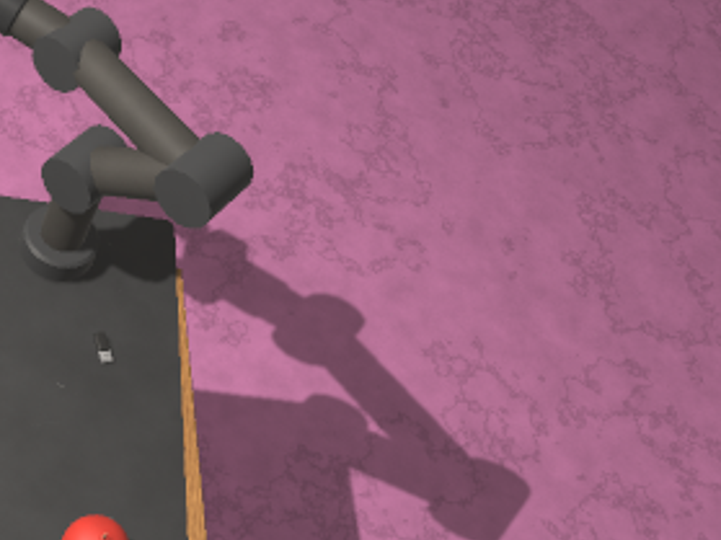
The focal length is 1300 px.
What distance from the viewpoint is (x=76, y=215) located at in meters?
1.35

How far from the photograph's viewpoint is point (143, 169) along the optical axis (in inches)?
49.48

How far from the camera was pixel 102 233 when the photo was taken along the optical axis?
1485 millimetres

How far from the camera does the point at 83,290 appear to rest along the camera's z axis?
143.1cm

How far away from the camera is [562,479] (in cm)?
235.0
